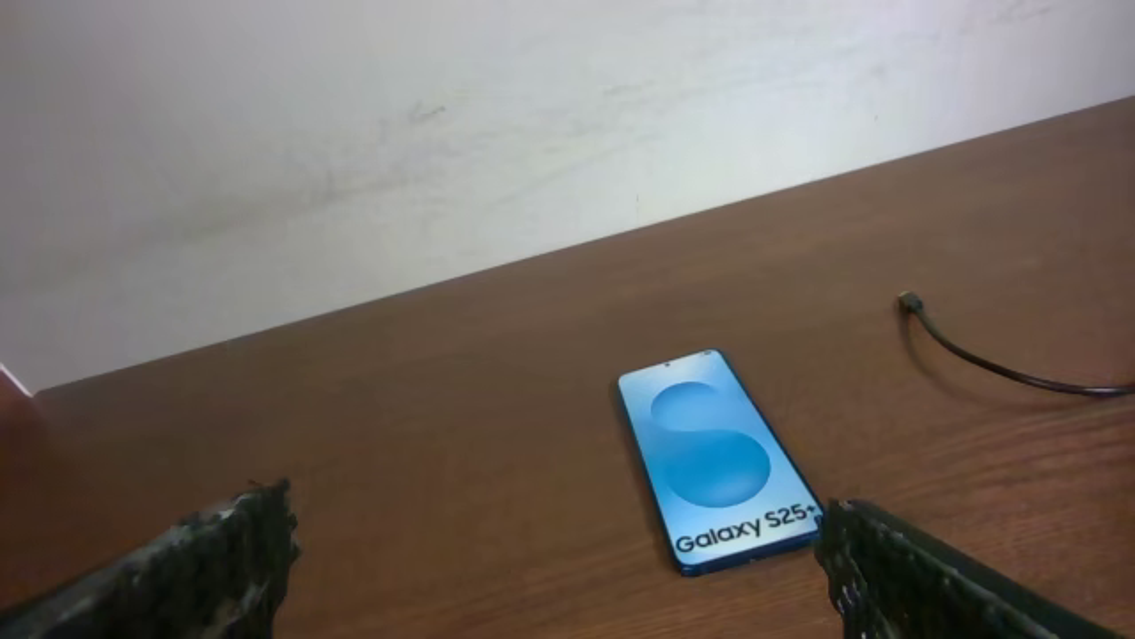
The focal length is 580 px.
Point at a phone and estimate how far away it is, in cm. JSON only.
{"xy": [738, 506], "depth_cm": 29.3}
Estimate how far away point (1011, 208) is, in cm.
48.2
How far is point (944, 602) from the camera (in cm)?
6.9
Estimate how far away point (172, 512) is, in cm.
41.5
